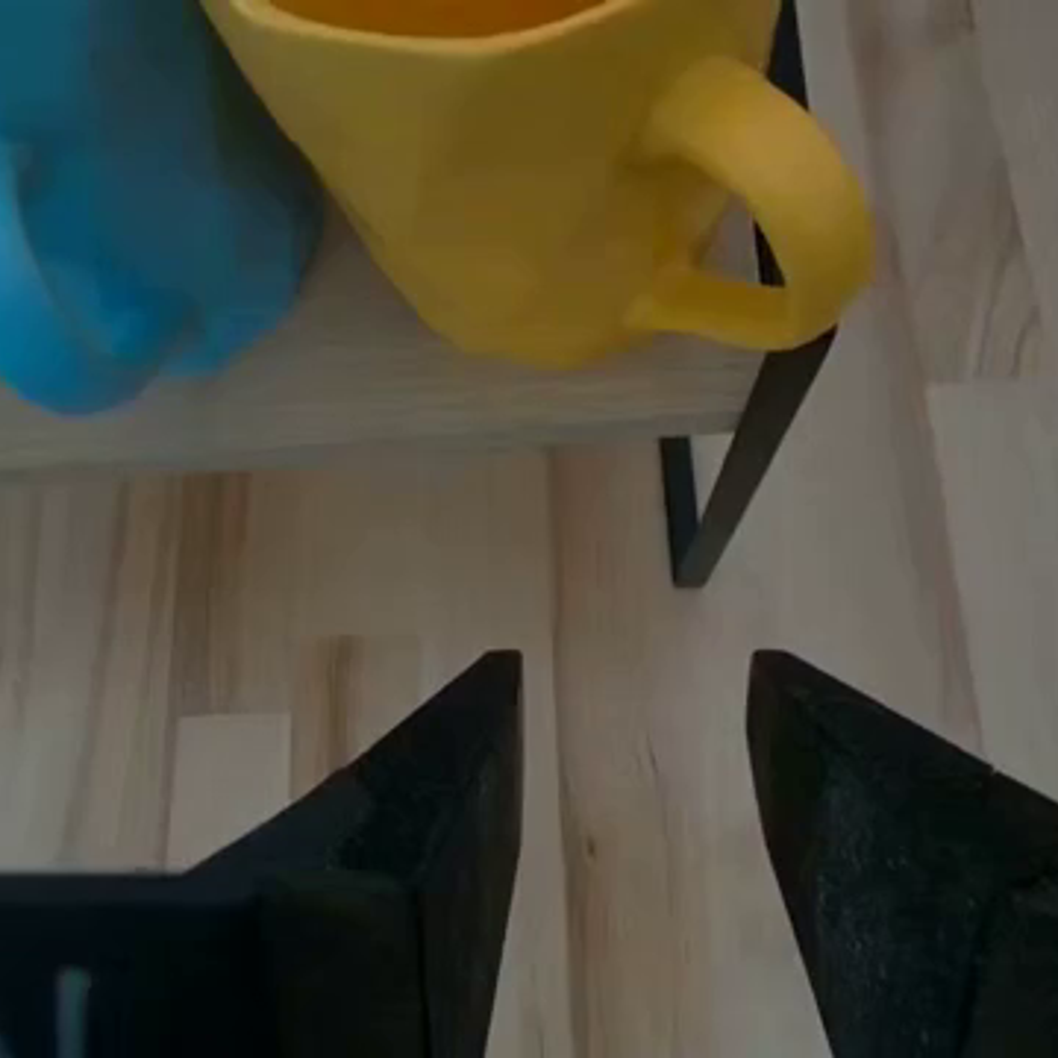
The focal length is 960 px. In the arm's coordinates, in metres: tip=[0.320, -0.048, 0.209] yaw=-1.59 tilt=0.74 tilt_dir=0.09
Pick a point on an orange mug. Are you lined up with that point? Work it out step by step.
Orange mug: pixel (504, 160)
Going straight down, the gripper lands at: (666, 848)
Gap right in the picture: about -0.017 m
Gap up in the picture: about 0.070 m
Picture right, in the arm's axes = (cos(yaw), sin(yaw)) = (cos(-1.59), sin(-1.59)) = (-0.019, -1.000)
Picture up, in the arm's axes = (-sin(yaw), cos(yaw)) = (1.000, -0.019)
Move = gap right * picture right + gap up * picture up = -0.017 * (-0.019, -1.000) + 0.070 * (1.000, -0.019) = (0.070, 0.016) m
New position = tip + move = (0.320, -0.048) + (0.070, 0.016) = (0.390, -0.032) m
Length of the move = sqrt(0.070^2 + 0.016^2) = 0.072 m
Lined up (within 0.02 m)? 0.072 >= 0.02, so no
